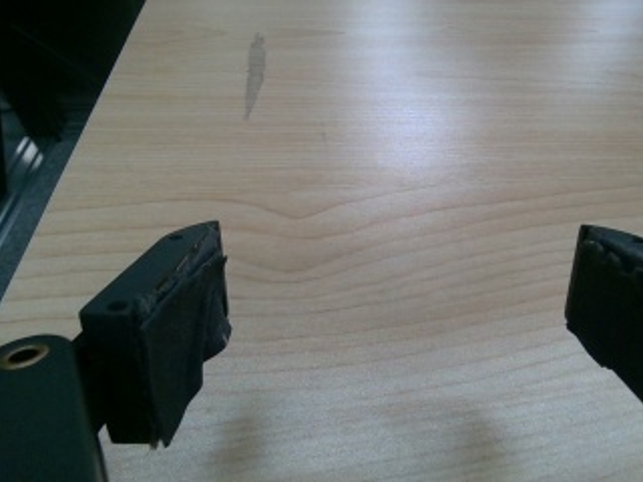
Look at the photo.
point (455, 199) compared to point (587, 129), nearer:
point (455, 199)
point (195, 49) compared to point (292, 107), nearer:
point (292, 107)
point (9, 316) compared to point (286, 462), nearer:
point (286, 462)
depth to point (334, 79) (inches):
9.2
